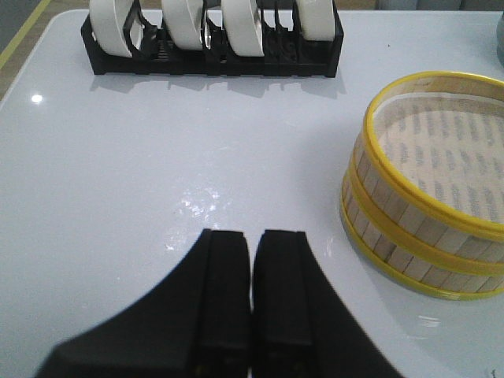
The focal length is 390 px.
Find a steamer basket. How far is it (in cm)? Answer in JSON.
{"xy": [422, 193], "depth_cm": 32.3}
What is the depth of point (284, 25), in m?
0.743
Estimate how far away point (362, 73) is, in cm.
66.0
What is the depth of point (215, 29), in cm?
68.9
